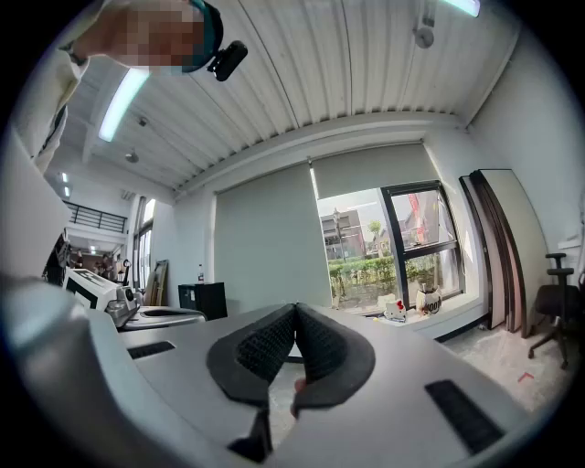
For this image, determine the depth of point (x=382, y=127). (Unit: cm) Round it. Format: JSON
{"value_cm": 146}
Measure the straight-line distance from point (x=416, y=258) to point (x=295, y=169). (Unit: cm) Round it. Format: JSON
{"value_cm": 207}
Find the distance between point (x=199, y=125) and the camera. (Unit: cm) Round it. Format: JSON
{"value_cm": 135}
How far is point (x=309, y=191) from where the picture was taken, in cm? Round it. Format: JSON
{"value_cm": 187}
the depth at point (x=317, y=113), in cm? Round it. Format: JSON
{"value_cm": 151}
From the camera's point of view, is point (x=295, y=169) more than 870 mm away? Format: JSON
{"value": true}
